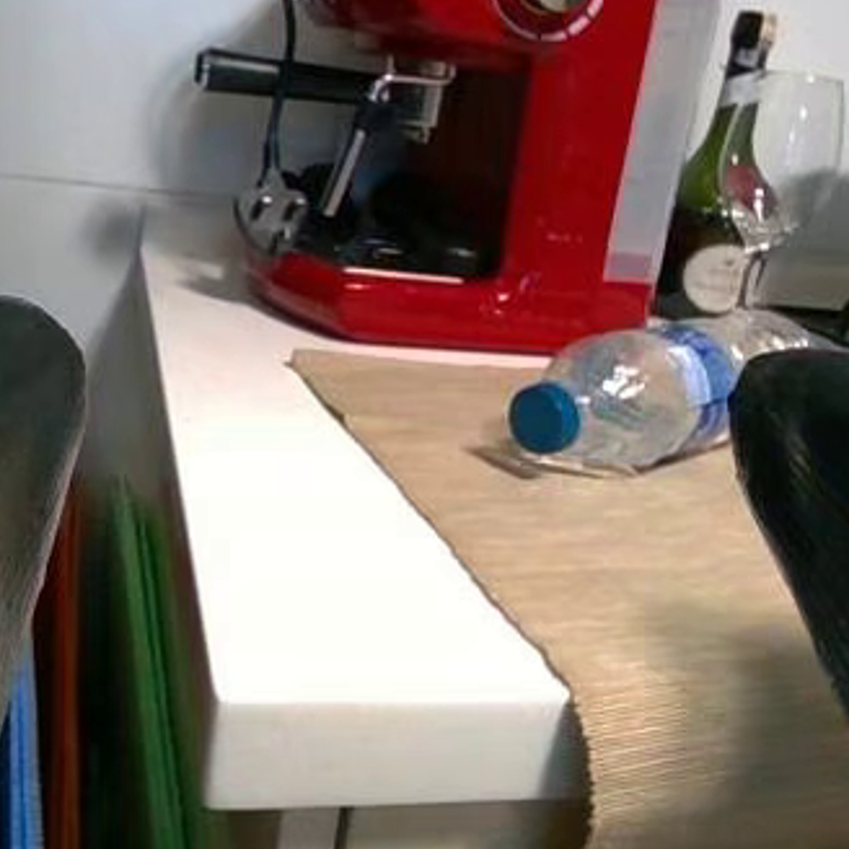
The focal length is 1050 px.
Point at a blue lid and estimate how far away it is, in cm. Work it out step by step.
Position in the image: (547, 423)
Opposite edges: (510, 429), (577, 407)
Apparent size = √((577 - 510)² + (429 - 407)²) = 71 px
Actual size ≈ 2.9 cm
Depth = focal length × actual size / apparent size = 1050 × 2.9 / 71 = 42.9 cm
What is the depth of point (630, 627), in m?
0.32
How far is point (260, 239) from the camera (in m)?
0.65
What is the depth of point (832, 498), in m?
0.08
